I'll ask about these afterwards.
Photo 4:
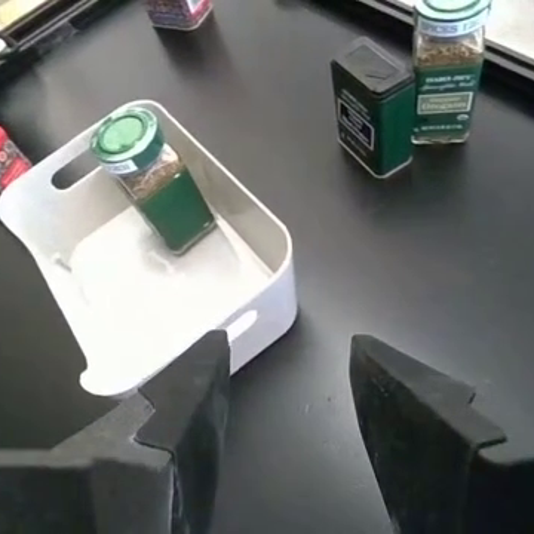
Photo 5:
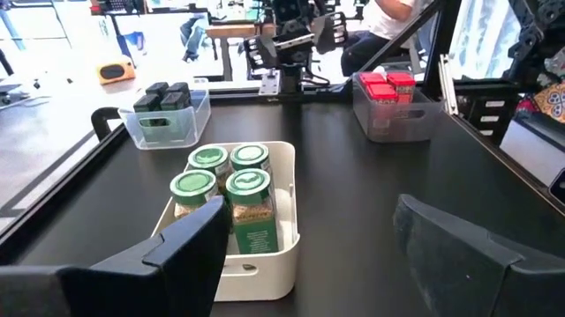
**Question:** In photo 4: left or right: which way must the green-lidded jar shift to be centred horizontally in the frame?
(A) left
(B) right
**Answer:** (B)

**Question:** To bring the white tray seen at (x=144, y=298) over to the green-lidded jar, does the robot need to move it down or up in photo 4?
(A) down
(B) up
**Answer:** (B)

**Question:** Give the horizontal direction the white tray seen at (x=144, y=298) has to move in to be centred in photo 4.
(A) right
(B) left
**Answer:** (A)

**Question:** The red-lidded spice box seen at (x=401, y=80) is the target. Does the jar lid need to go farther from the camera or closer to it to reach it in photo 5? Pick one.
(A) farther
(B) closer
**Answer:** (A)

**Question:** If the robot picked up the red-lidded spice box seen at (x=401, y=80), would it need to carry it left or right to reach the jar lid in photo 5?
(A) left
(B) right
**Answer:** (A)

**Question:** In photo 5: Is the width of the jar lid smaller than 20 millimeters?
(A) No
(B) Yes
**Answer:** (A)

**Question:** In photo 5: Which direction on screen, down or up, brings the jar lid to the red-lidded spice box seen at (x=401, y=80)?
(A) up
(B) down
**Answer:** (A)

